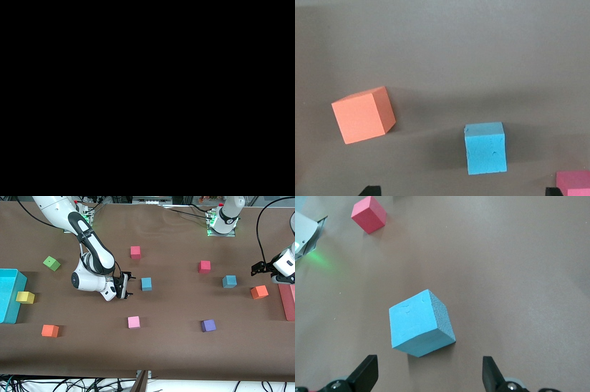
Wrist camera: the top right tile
[request] State the lateral offset of the red block located at (580, 194) with respect to the gripper tips. Measure in inches. Use a full sentence.
[reply] Laterally, the red block located at (580, 194) lies away from the gripper tips by 6.3 inches to the right.
[request] how far is the orange block located at (363, 114) off the gripper centerline, left or right, in inches? Use a full sentence.
[reply] Relative to the jaws, the side-to-side position of the orange block located at (363, 114) is 6.1 inches to the left.
[request] How much higher or lower than the tool line is the red block located at (580, 194), as seen by the wrist camera, in inches? Use a full sentence.
[reply] The gripper's vertical error to the red block located at (580, 194), expressed in its own frame, is 4.8 inches down.
[request] The orange block located at (363, 114): how far in front of the fingers, along the direction the hand points, in inches? Use a full sentence.
[reply] Moving straight along its axis, the tool tip reaches the level of the orange block located at (363, 114) after 8.8 inches.
[request] What is the projected distance from the fingertips to the red block located at (580, 194) along the approach direction, in inches? Use a full sentence.
[reply] Along where the gripper points, the separation between its tips and the red block located at (580, 194) is 9.8 inches.
